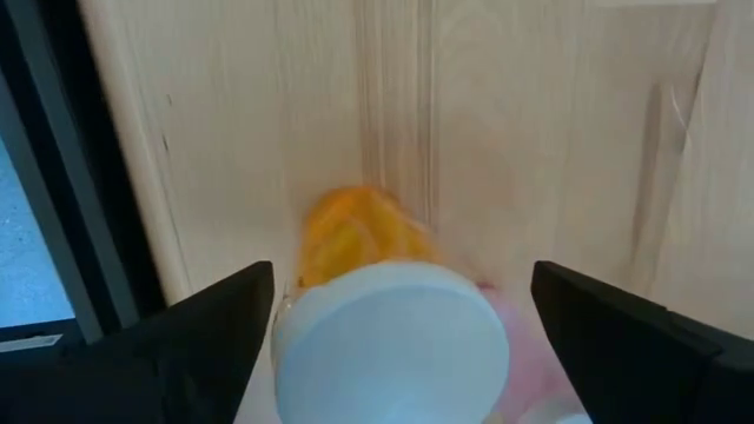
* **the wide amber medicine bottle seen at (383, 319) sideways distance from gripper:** left by 1.0 cm
